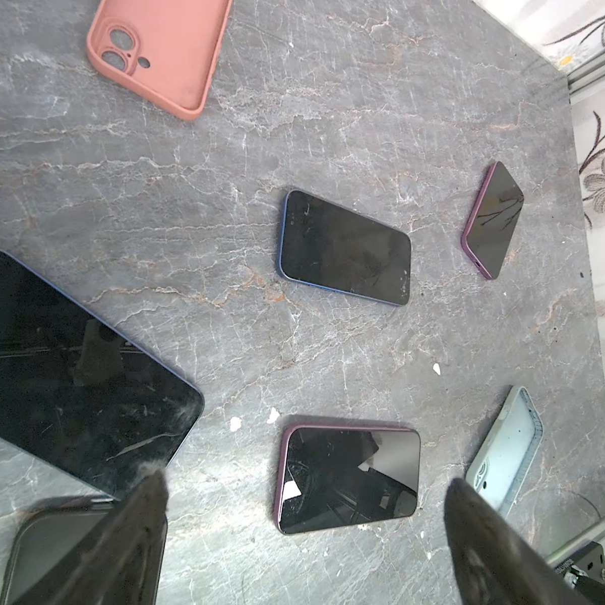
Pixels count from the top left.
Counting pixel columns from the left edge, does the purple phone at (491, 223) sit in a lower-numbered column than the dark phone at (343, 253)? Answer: no
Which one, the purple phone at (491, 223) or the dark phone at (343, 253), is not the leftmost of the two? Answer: the purple phone
